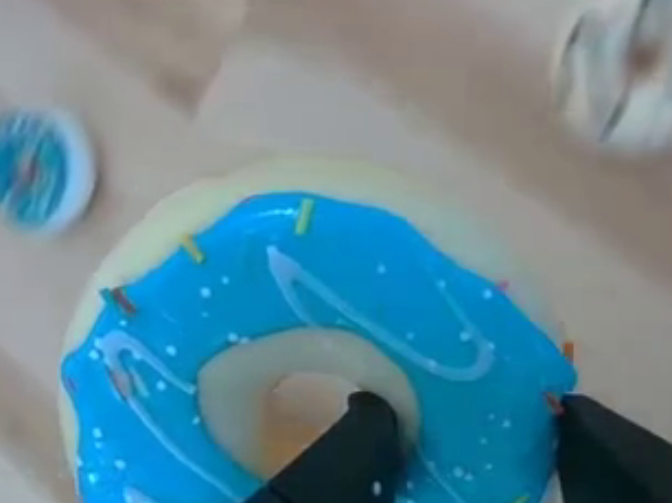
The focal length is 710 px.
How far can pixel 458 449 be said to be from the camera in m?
0.10

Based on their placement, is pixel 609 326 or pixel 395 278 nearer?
pixel 395 278

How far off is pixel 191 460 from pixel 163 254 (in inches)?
1.21

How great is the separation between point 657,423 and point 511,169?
0.09 metres

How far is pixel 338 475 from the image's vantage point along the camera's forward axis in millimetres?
77

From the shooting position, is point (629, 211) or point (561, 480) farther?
point (629, 211)

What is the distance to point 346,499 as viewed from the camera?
0.07 meters

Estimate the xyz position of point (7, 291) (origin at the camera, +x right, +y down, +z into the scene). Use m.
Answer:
(-0.137, 0.018, 0.315)

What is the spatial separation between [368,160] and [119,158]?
0.342ft

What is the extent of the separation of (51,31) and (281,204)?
0.24m

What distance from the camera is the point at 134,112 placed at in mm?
281

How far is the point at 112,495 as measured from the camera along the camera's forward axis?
0.353 ft

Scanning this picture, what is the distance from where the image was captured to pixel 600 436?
8.5 centimetres

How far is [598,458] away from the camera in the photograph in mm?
83

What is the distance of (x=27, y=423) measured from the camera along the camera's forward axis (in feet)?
1.03

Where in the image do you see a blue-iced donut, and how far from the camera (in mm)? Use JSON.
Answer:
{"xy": [309, 394], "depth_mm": 103}

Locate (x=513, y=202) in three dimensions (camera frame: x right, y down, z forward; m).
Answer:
(0.055, -0.015, 0.218)
